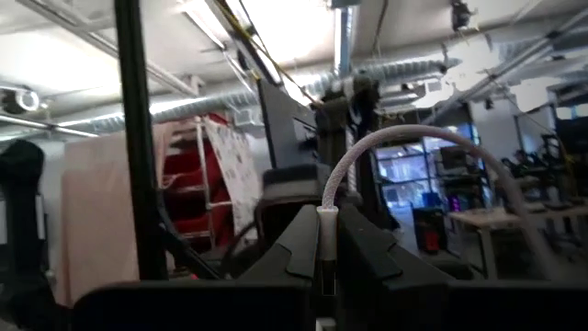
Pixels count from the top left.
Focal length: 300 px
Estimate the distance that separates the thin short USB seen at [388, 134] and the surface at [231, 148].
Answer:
~7.9 feet
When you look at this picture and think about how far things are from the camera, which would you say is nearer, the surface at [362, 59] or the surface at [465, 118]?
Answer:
The surface at [362, 59]
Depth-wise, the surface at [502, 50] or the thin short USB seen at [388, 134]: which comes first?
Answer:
The thin short USB seen at [388, 134]
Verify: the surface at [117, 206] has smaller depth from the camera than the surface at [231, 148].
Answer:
Yes
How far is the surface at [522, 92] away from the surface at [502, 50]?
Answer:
~4.1 feet
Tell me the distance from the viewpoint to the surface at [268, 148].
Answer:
~2.8 feet
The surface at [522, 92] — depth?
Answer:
~15.9 feet
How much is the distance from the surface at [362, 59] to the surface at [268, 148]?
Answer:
~12.5 feet
